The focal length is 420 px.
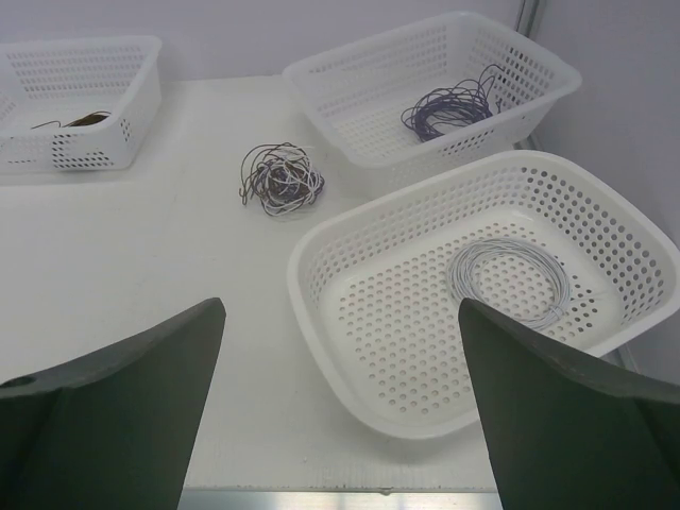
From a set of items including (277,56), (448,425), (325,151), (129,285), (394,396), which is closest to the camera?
(448,425)

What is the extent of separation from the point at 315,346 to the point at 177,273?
256 millimetres

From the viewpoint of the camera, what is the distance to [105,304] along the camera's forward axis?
1.650 feet

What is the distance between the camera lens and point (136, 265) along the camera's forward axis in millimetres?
537

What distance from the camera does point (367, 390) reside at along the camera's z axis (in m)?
0.413

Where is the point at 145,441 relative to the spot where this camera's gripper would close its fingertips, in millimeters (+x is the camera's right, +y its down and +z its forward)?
(-42, 23, -58)

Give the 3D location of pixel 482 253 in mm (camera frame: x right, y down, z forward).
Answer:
(170, -8, 496)

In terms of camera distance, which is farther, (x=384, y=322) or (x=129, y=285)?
(x=129, y=285)

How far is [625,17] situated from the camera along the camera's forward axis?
1.510ft

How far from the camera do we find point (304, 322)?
37.0 cm

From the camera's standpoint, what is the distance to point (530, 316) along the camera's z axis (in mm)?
445

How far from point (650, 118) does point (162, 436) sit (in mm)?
522

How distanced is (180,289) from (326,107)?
0.362m

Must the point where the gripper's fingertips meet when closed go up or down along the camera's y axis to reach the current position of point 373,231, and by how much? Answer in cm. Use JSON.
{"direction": "up", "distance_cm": 5.1}

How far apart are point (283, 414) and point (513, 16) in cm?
73.5

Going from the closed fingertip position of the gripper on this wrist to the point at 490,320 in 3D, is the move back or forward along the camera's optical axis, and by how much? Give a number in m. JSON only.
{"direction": "back", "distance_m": 0.031}

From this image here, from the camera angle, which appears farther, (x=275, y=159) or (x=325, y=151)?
(x=325, y=151)

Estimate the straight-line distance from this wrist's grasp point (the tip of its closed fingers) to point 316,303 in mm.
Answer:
312

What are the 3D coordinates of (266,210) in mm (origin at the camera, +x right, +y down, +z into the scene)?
(-104, -68, 575)

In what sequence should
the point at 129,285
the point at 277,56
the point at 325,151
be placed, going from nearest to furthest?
1. the point at 129,285
2. the point at 325,151
3. the point at 277,56

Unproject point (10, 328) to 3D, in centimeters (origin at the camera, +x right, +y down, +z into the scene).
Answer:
(-39.7, 8.2, 49.2)

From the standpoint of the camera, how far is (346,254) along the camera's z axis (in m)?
0.475

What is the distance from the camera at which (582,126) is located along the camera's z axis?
0.552 m

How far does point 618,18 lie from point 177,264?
60.4 cm

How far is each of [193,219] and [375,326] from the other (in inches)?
11.89

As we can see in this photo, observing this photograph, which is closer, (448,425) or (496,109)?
(448,425)

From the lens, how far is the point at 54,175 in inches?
25.88
